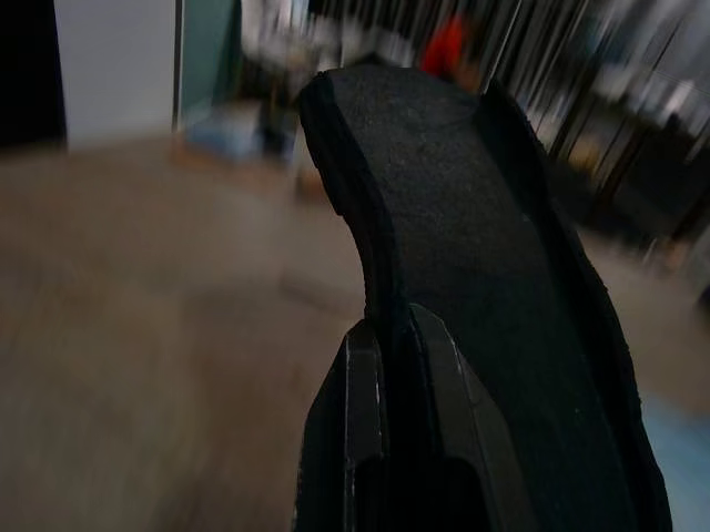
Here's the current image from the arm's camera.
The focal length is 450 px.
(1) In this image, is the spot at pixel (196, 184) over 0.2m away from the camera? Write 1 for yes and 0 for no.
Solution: 1
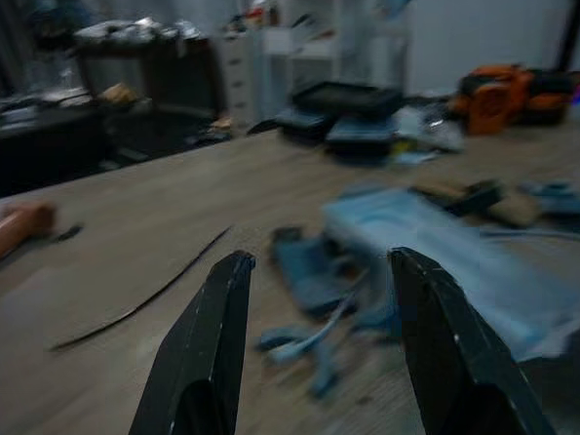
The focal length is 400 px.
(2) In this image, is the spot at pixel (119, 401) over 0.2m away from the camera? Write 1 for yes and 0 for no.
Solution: 1
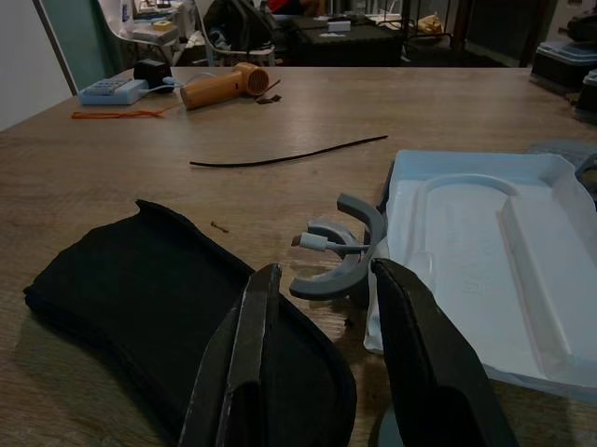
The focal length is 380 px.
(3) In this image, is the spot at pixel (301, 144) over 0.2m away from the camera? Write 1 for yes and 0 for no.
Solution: 1
